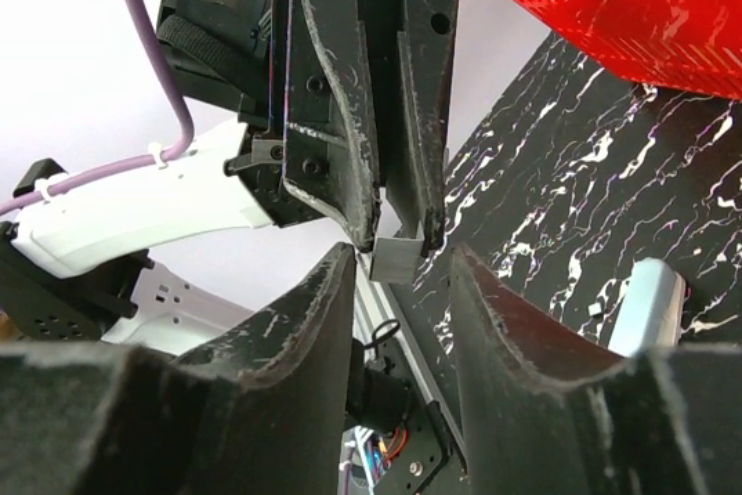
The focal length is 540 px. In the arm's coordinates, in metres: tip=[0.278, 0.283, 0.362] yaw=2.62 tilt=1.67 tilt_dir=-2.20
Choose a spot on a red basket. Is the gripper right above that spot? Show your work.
Red basket: at (710, 8)
Where the gripper would land: (403, 257)
Gap right in the picture ≈ 0.111 m
Gap up in the picture ≈ 0.239 m
Picture right, in the arm's axes = (cos(yaw), sin(yaw)) = (cos(2.62), sin(2.62)) = (-0.867, 0.498)
Picture up, in the arm's axes = (-sin(yaw), cos(yaw)) = (-0.498, -0.867)
Move = gap right × picture right + gap up × picture up = 0.111 × (-0.867, 0.498) + 0.239 × (-0.498, -0.867) = (-0.215, -0.152) m
Goal = tip + move = (0.278, 0.283) + (-0.215, -0.152) = (0.063, 0.131) m
Distance to move = √((-0.215)² + (-0.152)²) = 0.263 m
Lined up (within 0.02 m)? 0.263 ≥ 0.02, so no
